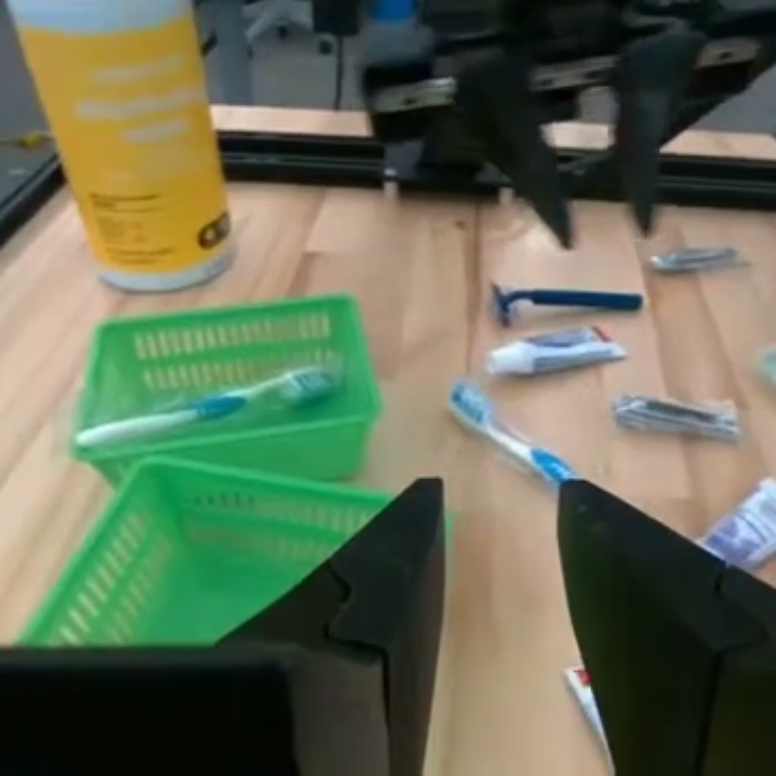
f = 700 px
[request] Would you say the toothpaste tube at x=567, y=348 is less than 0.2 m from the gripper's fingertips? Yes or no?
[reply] No.
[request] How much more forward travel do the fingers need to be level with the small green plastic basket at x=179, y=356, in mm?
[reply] 290 mm.
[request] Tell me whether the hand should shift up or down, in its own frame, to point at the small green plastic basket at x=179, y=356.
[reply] Down.
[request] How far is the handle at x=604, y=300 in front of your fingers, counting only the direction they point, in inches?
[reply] 16 in.
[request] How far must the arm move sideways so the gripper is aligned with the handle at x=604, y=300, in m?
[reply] Right by 0.11 m.
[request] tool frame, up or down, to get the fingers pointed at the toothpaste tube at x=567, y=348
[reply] Down.
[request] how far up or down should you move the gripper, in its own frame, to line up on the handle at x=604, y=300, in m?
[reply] Down by 0.06 m.
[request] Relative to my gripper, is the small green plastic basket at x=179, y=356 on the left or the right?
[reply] Left.
